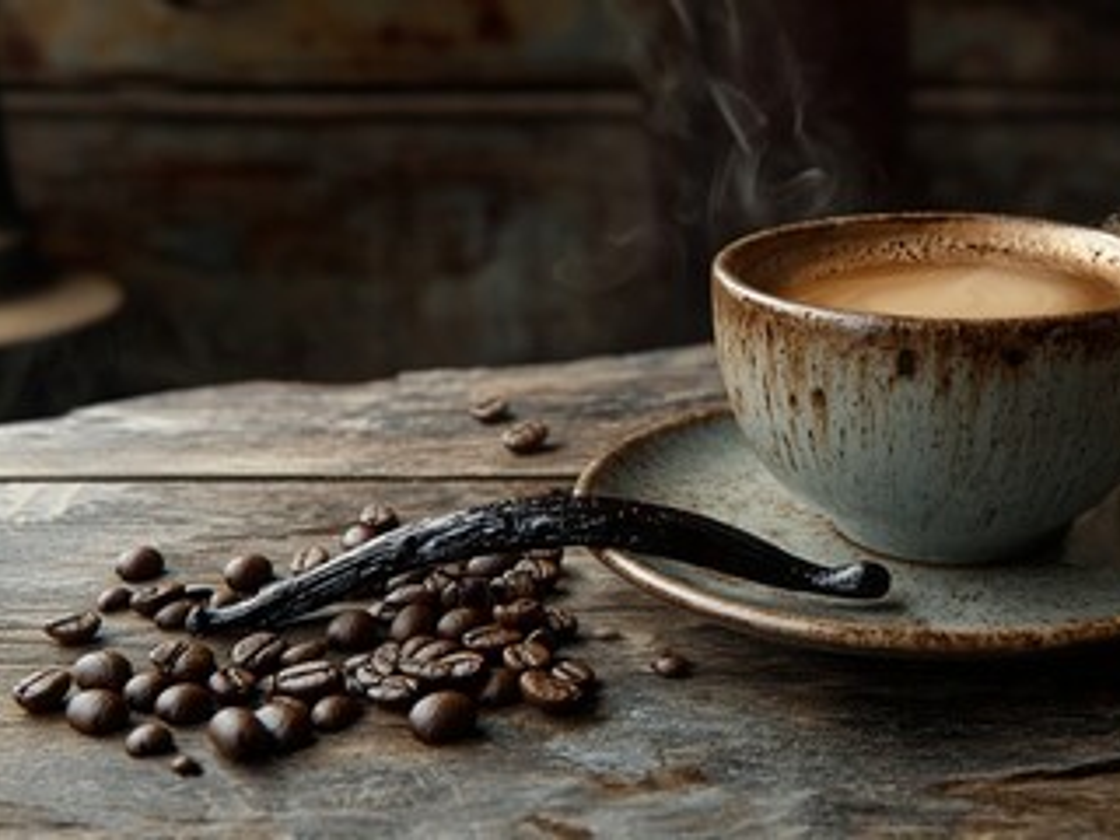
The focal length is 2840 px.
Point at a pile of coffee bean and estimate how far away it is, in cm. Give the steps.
Location: (330, 659)
Edges: (15, 687), (673, 673)
Size in pixels = √((673 - 15)² + (687 - 673)²) = 658 px
Real size ≈ 13.1 cm
Depth = focal length · real size / size in pixels = 2840 · 13.1 / 658 = 56.5 cm
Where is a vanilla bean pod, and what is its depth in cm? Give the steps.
Location: (547, 537)
Edges: (190, 621), (876, 565)
Size in pixels = √((876 - 190)² + (621 - 565)²) = 688 px
Real size ≈ 13.9 cm
Depth = focal length · real size / size in pixels = 2840 · 13.9 / 688 = 57.4 cm
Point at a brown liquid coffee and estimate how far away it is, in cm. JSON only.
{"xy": [957, 292], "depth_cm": 61.9}
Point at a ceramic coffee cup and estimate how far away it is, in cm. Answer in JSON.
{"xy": [974, 369], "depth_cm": 55.9}
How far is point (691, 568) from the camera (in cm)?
58.8
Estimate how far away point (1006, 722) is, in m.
0.554
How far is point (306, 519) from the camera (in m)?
0.665
